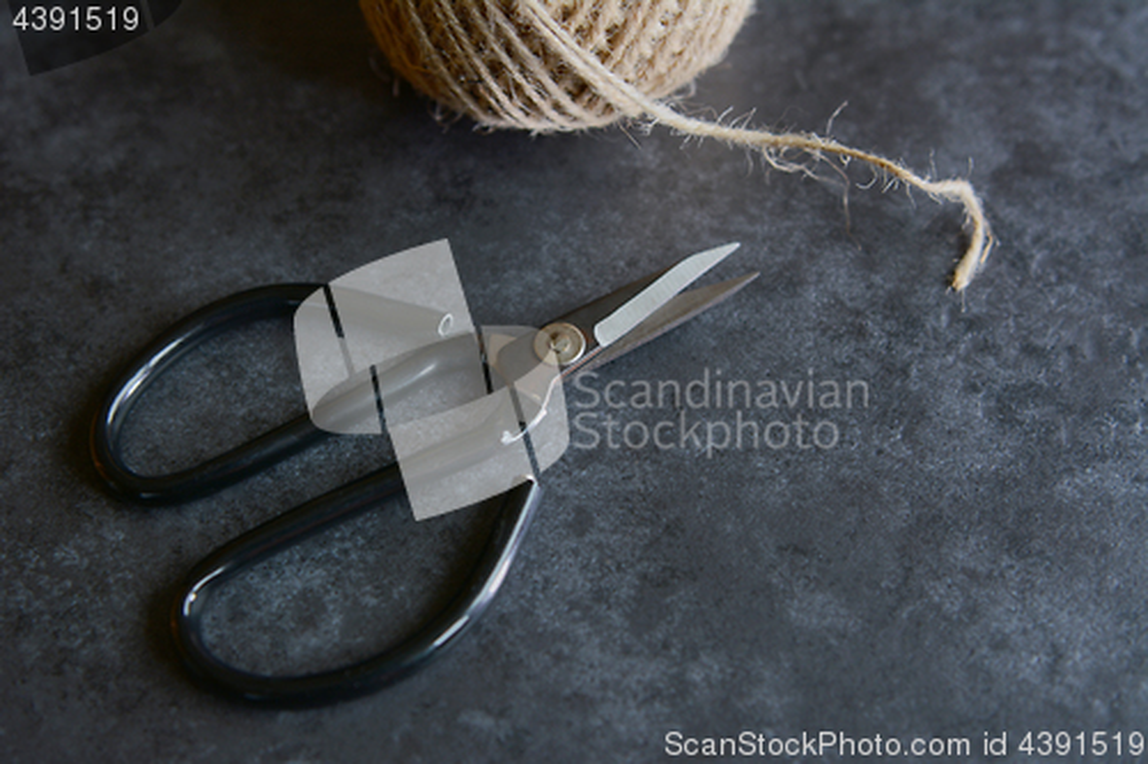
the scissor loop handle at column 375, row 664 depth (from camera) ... 0.32 meters.
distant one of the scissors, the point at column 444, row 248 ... The point at column 444, row 248.
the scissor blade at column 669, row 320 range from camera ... 0.35 meters.
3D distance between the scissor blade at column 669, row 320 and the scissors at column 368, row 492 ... 0.09 meters.
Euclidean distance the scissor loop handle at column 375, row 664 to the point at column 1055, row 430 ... 0.19 meters.
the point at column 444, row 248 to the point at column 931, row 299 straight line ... 0.14 meters.
